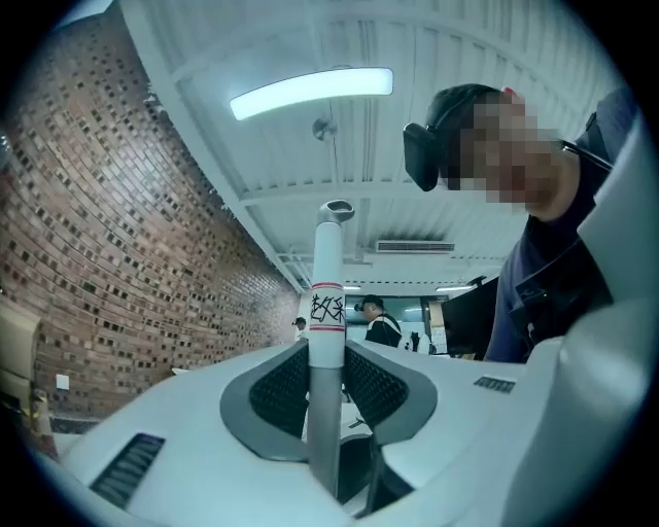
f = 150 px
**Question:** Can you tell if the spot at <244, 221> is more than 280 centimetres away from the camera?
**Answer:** No.

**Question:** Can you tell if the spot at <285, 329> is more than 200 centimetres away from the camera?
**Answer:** Yes.

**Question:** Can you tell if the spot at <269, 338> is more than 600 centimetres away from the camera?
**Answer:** No.

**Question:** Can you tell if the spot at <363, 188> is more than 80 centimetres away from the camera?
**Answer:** Yes.

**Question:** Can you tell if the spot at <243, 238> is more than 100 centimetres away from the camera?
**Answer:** Yes.

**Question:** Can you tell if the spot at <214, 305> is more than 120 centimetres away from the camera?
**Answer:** Yes.

